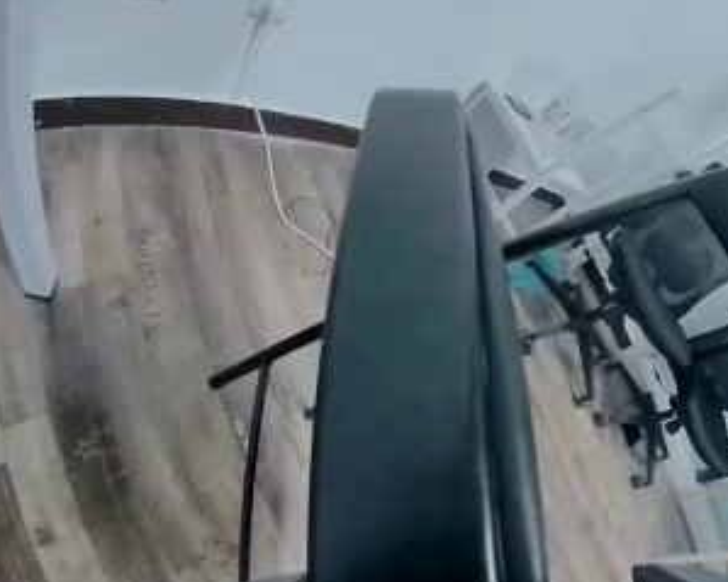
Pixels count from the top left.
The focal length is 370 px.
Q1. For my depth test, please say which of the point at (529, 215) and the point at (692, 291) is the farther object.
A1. point at (529, 215)

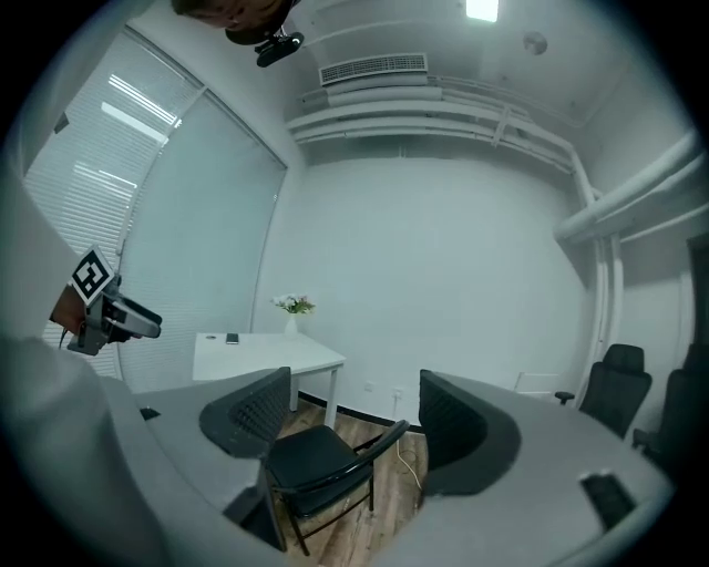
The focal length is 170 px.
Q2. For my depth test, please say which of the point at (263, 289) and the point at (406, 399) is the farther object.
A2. point at (263, 289)

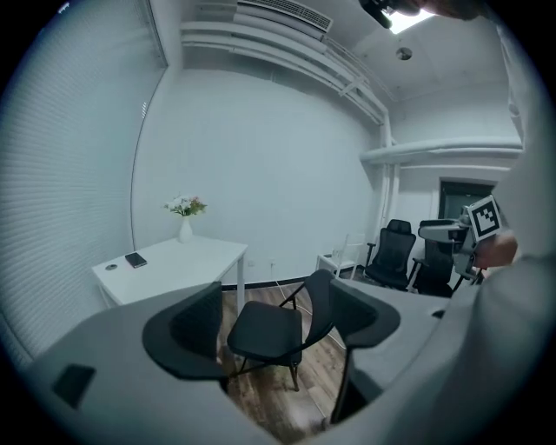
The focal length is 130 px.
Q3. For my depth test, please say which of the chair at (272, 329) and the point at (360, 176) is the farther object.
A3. point at (360, 176)

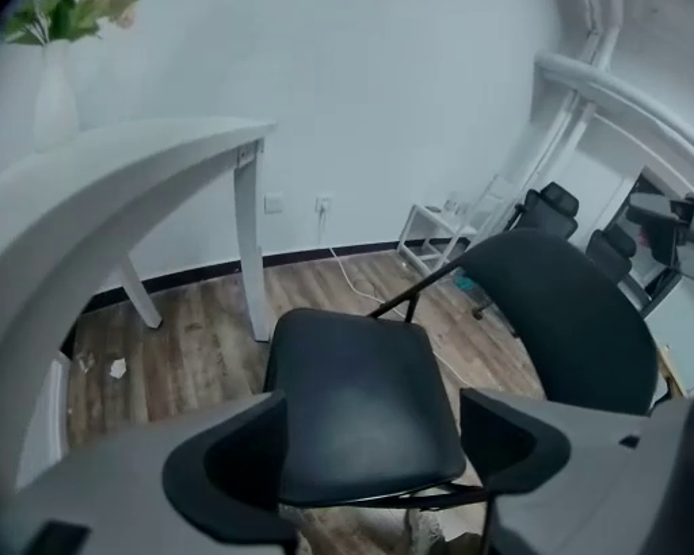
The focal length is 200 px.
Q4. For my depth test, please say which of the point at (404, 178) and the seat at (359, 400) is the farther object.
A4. point at (404, 178)

